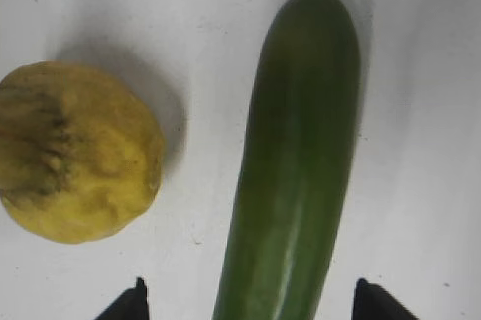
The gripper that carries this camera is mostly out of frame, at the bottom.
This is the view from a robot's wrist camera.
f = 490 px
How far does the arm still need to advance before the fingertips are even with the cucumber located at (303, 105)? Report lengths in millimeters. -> Approximately 72 mm.
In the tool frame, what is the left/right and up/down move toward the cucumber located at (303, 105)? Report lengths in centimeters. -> Right: 2.1 cm, up: 3.8 cm.
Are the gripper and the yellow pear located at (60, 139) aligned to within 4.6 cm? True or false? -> False.
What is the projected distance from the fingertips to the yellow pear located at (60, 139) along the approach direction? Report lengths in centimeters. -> Approximately 6.4 cm.
